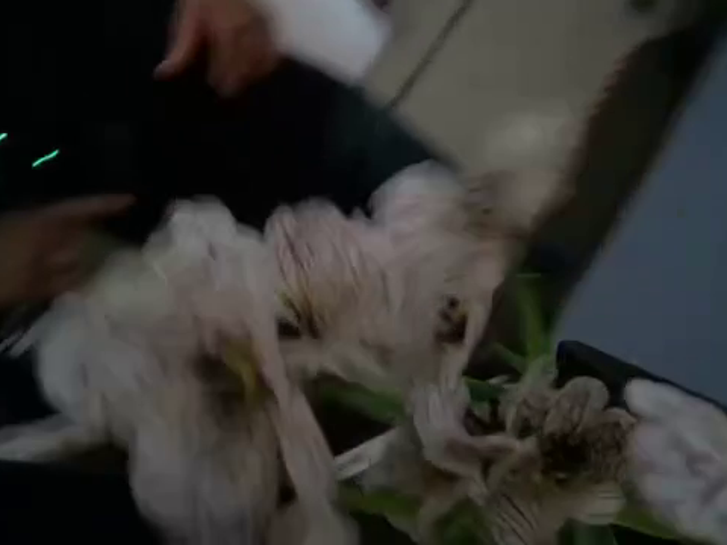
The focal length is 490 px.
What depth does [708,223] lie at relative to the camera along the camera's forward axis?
328 millimetres

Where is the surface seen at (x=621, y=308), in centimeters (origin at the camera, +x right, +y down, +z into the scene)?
(18.2, 2.5, 34.1)

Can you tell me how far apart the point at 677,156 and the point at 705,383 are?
17.8 centimetres

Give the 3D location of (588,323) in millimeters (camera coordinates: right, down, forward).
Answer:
(163, 37, 352)

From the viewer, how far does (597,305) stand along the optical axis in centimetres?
35.4

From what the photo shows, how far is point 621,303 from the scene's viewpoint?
34.2cm

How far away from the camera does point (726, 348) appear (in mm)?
287

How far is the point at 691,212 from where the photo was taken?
1.114 ft

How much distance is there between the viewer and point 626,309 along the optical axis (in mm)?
338

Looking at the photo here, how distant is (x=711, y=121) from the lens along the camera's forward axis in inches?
14.22

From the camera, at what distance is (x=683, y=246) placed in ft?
1.09

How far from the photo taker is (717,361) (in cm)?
28.7

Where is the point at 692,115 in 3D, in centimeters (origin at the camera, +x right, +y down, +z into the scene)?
(25.7, -12.2, 37.4)
